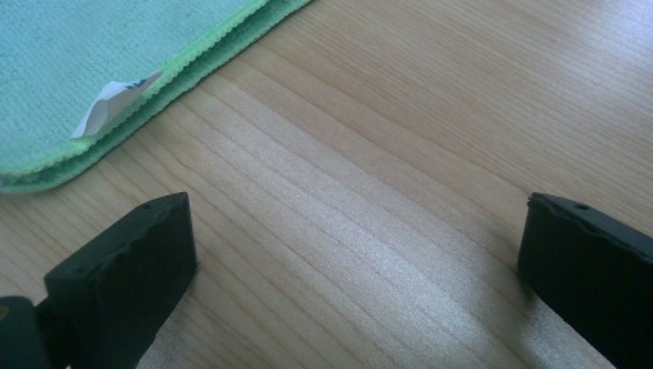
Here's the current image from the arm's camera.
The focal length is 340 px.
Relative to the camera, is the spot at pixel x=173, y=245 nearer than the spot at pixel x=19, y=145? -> Yes
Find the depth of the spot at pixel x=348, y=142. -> 11.5 cm
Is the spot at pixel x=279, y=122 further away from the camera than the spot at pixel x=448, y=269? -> Yes
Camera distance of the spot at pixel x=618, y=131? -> 11.5 cm
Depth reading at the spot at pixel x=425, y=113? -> 11.9 cm
